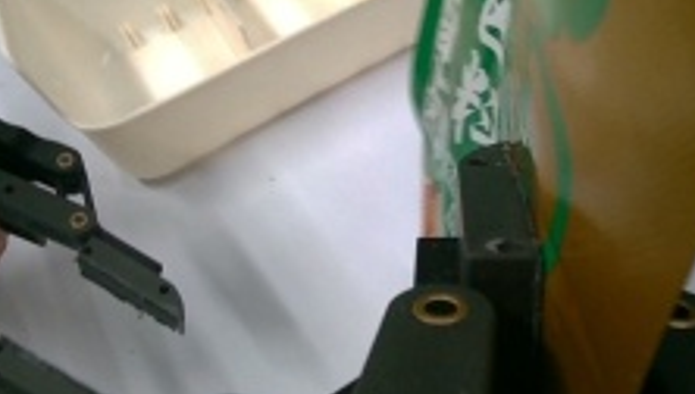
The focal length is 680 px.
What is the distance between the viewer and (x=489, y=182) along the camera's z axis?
94 mm

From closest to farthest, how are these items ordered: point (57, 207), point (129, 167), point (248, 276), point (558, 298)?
point (558, 298) → point (57, 207) → point (248, 276) → point (129, 167)

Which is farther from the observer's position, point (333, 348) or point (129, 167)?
point (129, 167)

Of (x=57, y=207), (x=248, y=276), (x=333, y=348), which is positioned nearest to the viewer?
(x=57, y=207)

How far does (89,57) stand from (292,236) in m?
0.195

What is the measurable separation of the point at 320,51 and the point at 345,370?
160 mm

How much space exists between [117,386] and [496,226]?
251mm

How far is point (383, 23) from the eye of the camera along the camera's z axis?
351 mm

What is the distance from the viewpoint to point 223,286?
313 millimetres

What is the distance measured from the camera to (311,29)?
331mm

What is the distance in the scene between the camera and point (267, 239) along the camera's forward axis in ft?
1.055

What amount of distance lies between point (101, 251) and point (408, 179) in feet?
0.459

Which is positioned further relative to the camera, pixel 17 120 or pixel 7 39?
pixel 17 120

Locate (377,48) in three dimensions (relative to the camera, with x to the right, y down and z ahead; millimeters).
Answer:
(17, -80, 362)

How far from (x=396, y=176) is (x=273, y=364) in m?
0.100

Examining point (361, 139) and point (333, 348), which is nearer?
point (333, 348)

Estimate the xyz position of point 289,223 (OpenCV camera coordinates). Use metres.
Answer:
(-0.025, 0.012, 0.324)

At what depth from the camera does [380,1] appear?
339mm

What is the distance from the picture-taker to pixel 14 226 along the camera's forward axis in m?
0.262

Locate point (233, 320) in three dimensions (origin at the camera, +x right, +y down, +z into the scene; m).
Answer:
(-0.046, 0.051, 0.300)

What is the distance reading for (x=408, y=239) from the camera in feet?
0.981

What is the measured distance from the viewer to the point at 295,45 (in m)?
0.333

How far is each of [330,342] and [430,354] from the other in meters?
0.219
